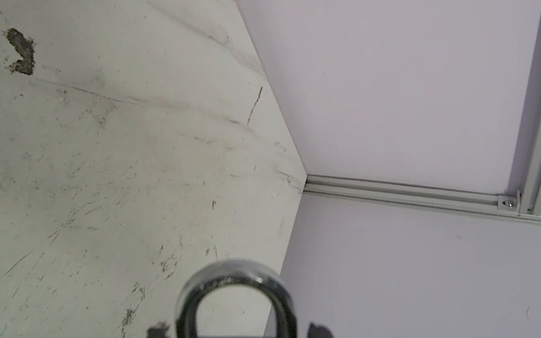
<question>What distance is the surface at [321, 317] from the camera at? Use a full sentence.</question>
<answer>In camera coordinates, the surface at [321, 317] has a depth of 77.0 cm.</answer>
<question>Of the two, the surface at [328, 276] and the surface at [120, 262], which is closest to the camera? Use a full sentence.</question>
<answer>In this photo, of the surface at [328, 276] and the surface at [120, 262], the one closer to the camera is the surface at [120, 262].</answer>
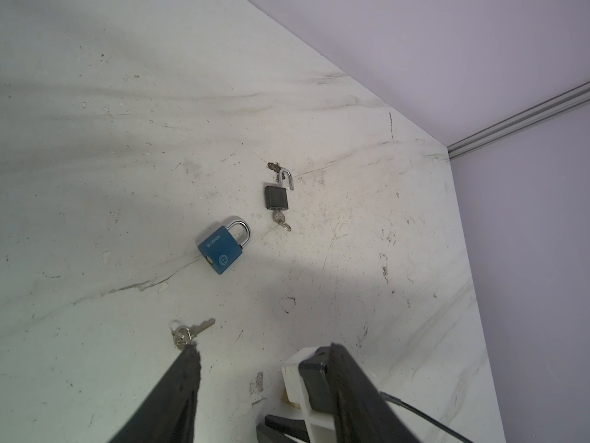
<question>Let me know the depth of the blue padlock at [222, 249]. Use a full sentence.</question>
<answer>The camera is separated from the blue padlock at [222, 249] by 26.2 cm.</answer>
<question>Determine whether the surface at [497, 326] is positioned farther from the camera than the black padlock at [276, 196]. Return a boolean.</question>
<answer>true</answer>
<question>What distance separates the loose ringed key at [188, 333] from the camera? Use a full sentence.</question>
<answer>Judging by eye, the loose ringed key at [188, 333] is 23.3 cm from the camera.</answer>
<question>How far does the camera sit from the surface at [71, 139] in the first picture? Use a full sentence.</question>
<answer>From where the picture was taken, the surface at [71, 139] in the first picture is about 31.9 cm away.</answer>
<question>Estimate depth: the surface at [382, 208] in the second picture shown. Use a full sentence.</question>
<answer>From where the picture was taken, the surface at [382, 208] in the second picture shown is about 49.6 cm away.</answer>
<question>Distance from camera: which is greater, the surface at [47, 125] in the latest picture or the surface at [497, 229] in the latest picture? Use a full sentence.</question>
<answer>Of the surface at [47, 125] in the latest picture and the surface at [497, 229] in the latest picture, the more remote from the camera is the surface at [497, 229] in the latest picture.</answer>
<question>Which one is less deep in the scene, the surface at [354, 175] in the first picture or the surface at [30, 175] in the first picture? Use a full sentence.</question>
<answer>From the camera's viewpoint, the closer of the surface at [354, 175] in the first picture and the surface at [30, 175] in the first picture is the surface at [30, 175] in the first picture.</answer>
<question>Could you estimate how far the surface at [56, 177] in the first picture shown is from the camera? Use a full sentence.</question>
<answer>Measured from the camera, the surface at [56, 177] in the first picture shown is 31.0 cm away.</answer>
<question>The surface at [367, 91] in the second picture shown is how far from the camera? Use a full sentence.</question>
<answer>The surface at [367, 91] in the second picture shown is at a depth of 57.2 cm.</answer>
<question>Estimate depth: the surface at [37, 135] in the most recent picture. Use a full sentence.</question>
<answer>The surface at [37, 135] in the most recent picture appears at a camera distance of 19.3 cm.</answer>
